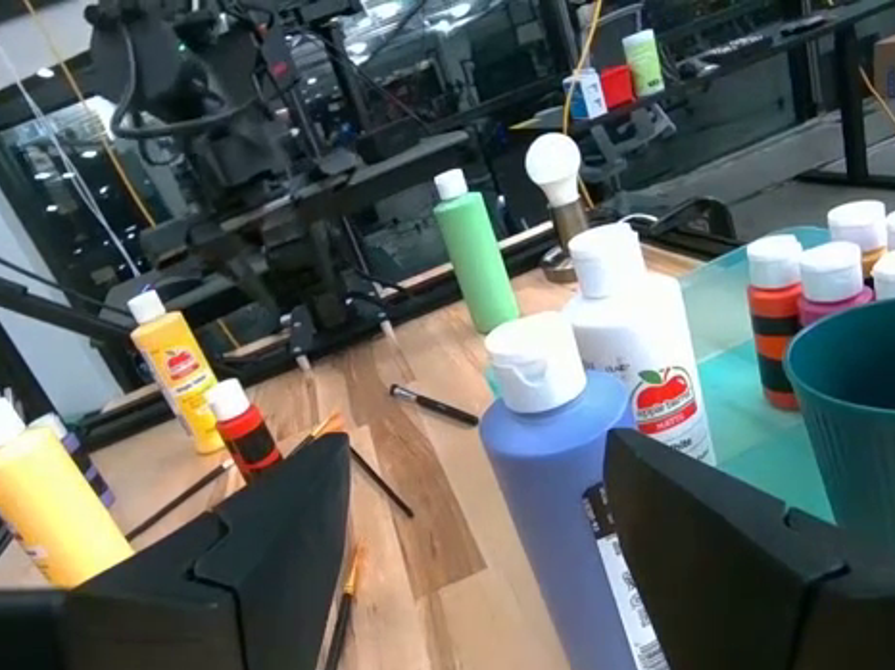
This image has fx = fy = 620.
Were the two exactly the same model, which would appear tinier in this gripper's view, the white cap near (529, 344) or the red paint bottle near (239, 419)?
Options: the white cap | the red paint bottle
the red paint bottle
After rotating this photo by 180 degrees, is the red paint bottle near (239, 419) to the left or right of the small purple bottle near (563, 404)?
Options: right | left
right
To slide the white cap near (529, 344) away from the red paint bottle near (239, 419), which way do I push it, left or right, from the camera's view?
Options: left | right
right
